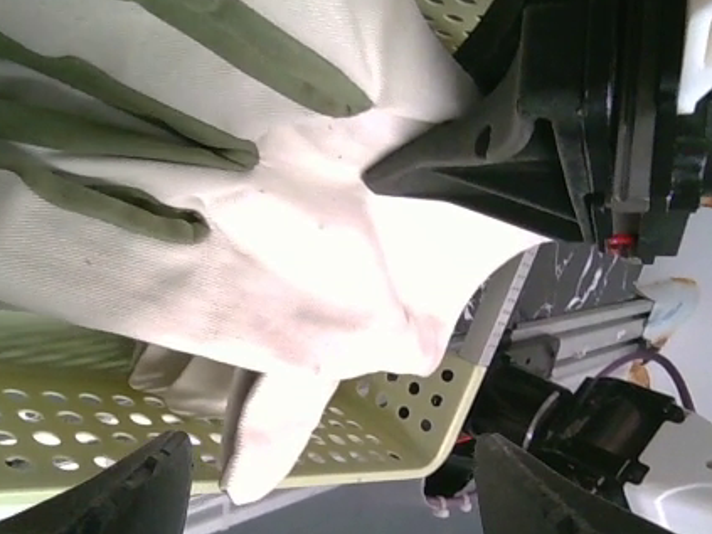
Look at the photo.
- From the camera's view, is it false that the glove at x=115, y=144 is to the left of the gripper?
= no
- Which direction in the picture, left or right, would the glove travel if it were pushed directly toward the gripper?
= right
